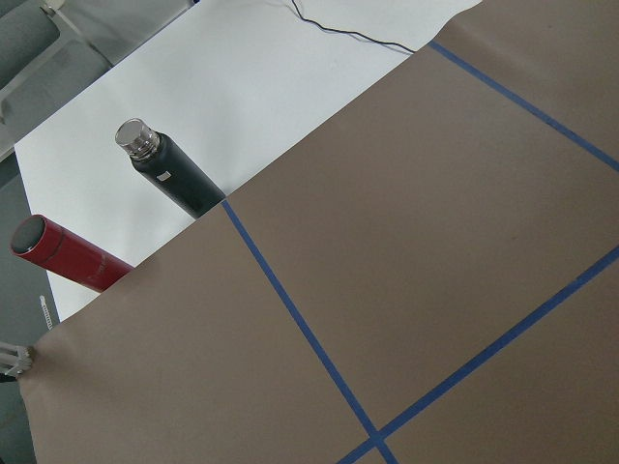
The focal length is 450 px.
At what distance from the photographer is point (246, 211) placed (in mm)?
668

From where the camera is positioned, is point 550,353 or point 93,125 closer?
point 550,353

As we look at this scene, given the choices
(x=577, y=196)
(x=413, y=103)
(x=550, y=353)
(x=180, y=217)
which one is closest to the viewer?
(x=550, y=353)

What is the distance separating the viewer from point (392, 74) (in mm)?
689

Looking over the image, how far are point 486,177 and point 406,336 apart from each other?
0.737 feet

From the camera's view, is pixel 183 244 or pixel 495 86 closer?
pixel 495 86

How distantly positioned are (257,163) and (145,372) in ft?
1.37

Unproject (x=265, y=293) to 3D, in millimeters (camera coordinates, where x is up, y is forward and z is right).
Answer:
(-78, 597, -59)

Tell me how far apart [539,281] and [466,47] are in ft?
1.22

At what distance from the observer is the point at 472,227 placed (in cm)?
54.1

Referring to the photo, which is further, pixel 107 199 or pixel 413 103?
pixel 107 199

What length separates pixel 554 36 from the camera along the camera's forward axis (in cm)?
62.0

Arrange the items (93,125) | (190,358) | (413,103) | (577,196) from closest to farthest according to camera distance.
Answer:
(577,196), (190,358), (413,103), (93,125)

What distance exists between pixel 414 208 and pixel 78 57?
1867mm

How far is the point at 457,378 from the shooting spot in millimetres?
475

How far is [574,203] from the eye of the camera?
1.683 ft

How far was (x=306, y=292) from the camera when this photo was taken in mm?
577

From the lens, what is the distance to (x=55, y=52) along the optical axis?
78.08 inches

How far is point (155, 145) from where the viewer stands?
2.136 ft

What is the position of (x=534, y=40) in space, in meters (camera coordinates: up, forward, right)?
(0.273, 0.629, 0.315)

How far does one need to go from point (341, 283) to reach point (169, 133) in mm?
595

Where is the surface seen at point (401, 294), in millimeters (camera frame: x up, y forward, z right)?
(-71, 535, 109)

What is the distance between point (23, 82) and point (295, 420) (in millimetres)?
2102
